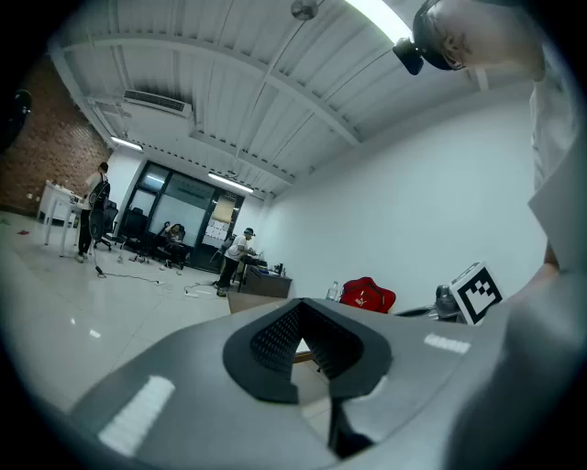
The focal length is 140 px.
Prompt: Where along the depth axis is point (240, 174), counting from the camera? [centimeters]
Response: It's roughly 348.3 centimeters from the lens.

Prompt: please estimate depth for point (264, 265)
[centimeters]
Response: 286.4 centimeters.

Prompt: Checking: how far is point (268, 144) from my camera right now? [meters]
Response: Close to 2.275 meters.

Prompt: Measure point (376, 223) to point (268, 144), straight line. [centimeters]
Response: 228.6 centimeters

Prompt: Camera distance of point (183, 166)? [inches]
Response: It's about 126.7 inches away.

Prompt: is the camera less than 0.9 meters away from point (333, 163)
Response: No.

